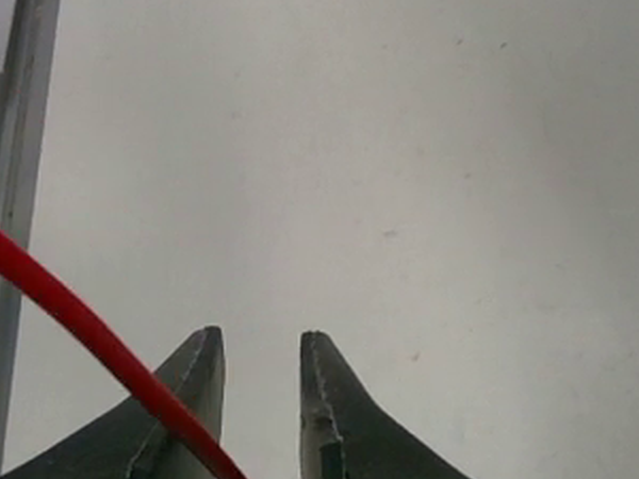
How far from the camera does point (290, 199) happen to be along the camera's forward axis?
41.9 cm

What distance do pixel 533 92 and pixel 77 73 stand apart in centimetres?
32.2

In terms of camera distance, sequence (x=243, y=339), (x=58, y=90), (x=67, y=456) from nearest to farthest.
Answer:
1. (x=67, y=456)
2. (x=243, y=339)
3. (x=58, y=90)

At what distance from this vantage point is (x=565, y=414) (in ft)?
0.984

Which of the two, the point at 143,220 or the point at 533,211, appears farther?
the point at 143,220

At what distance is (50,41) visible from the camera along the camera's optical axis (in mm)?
636

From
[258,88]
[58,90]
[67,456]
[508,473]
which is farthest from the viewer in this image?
[58,90]

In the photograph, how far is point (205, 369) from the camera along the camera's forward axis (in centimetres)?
13.7

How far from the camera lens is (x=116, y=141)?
50.6 centimetres

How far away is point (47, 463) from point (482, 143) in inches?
13.06

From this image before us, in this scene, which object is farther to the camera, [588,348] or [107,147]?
[107,147]

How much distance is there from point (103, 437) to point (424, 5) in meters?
0.419

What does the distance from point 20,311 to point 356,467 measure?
1.284 ft

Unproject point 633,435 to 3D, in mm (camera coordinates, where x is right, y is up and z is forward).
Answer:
(108, -67, 287)

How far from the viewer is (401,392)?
32.9cm

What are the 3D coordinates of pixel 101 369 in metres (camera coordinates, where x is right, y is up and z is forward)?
(-0.105, -0.062, 0.396)

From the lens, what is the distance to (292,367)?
0.356m

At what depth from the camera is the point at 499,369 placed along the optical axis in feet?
1.050

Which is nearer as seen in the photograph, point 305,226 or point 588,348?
point 588,348

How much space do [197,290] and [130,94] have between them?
0.182m

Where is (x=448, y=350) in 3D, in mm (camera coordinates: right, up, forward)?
(51, -44, 334)

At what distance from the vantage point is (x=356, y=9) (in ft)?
1.625

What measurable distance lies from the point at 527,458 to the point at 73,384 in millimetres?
218
